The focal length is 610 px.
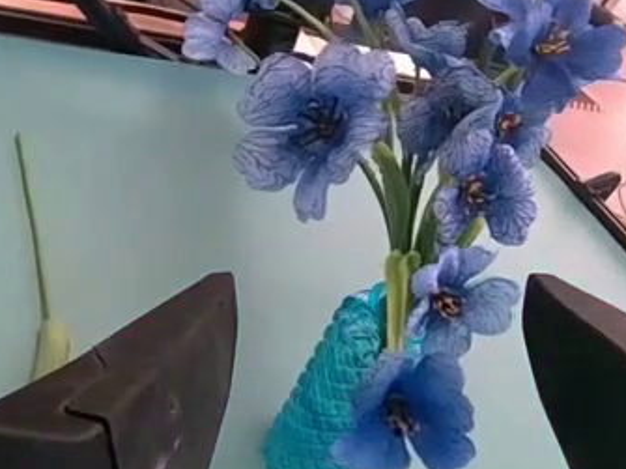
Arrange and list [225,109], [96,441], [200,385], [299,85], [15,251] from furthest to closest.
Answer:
1. [225,109]
2. [15,251]
3. [299,85]
4. [200,385]
5. [96,441]

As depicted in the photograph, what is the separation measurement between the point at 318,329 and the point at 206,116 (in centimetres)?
25.4

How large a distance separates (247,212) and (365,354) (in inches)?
9.57

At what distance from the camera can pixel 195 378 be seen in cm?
8.3

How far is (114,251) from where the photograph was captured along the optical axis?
1.364 feet

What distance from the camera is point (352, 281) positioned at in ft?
1.567

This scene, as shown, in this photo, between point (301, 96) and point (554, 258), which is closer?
point (301, 96)

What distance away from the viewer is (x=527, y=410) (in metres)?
0.444

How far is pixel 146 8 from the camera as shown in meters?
0.655

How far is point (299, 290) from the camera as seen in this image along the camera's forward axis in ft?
1.479

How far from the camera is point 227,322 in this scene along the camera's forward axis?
0.097 metres

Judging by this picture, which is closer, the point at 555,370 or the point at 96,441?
the point at 96,441

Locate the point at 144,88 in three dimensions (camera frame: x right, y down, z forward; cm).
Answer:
(-16.0, -13.9, 57.1)

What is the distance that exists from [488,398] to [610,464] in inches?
14.90

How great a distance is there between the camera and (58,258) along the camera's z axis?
394 millimetres

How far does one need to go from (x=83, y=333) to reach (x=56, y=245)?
0.074 meters

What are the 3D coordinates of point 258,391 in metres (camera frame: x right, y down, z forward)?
(-0.033, 0.095, 0.375)

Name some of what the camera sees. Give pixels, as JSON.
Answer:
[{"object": "blue glass vase", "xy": [329, 410]}]
